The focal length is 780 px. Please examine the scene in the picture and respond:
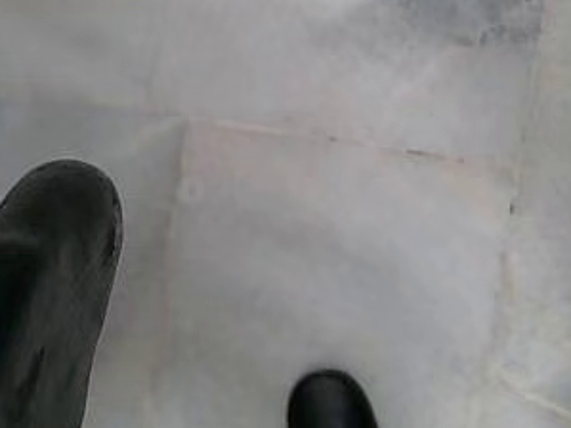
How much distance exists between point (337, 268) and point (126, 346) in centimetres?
19.0

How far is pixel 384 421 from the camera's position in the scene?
635 mm

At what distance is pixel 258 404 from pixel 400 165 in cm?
22.7

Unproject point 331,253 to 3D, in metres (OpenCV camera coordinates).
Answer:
(0.037, 0.031, 0.645)

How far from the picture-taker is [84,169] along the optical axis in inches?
4.04

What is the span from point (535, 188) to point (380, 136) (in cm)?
13.0

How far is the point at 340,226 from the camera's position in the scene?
64.6 centimetres

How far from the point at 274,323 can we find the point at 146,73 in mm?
244

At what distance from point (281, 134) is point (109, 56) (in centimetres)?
17.2

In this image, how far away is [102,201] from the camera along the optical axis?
0.10 meters

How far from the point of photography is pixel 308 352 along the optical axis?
644mm

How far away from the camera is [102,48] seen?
67.7 centimetres

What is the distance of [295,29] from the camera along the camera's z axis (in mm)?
662

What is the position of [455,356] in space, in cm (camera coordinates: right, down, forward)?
(13.4, 11.1, 63.2)

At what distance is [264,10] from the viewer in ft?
2.18

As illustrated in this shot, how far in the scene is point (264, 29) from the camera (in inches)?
26.18

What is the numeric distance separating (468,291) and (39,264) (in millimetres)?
585

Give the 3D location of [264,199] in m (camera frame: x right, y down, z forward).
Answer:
(-0.018, -0.013, 0.654)
